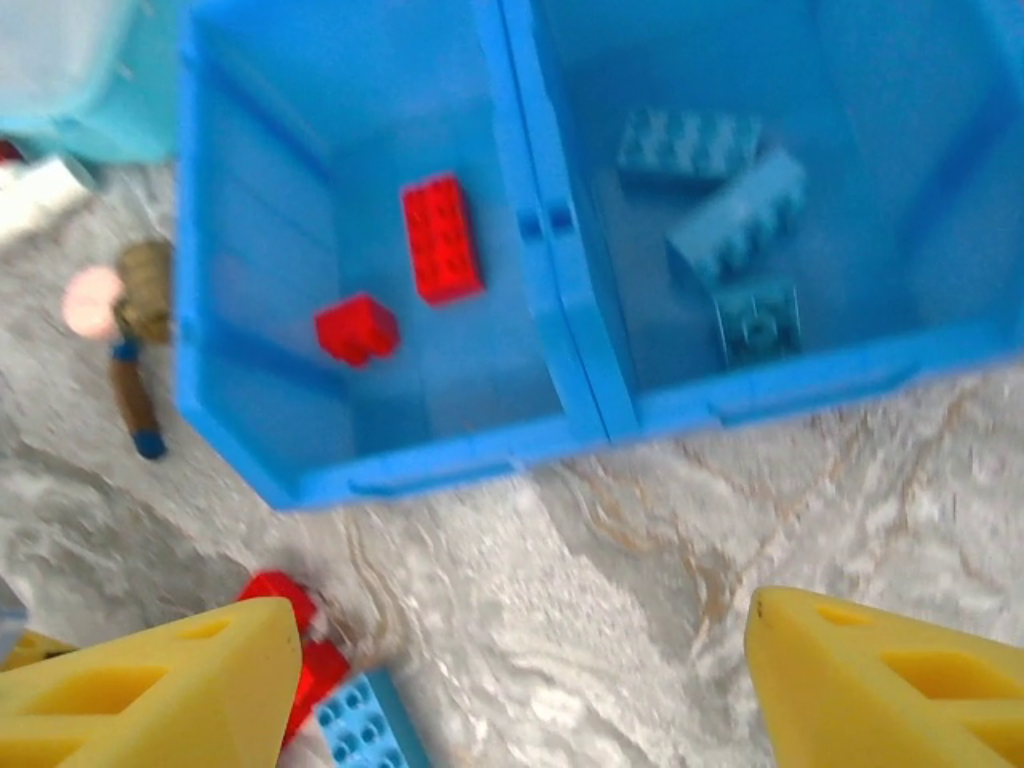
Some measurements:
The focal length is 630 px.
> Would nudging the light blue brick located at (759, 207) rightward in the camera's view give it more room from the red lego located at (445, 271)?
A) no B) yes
B
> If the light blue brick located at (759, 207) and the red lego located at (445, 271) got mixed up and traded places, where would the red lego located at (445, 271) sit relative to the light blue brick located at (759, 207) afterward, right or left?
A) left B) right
B
